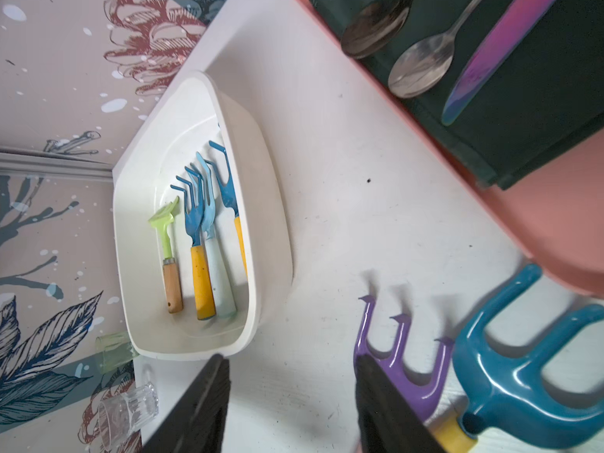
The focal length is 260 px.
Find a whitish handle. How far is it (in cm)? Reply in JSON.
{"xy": [218, 276], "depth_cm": 37.0}
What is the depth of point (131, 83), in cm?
52.1
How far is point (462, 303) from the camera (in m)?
0.19
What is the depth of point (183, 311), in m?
0.46
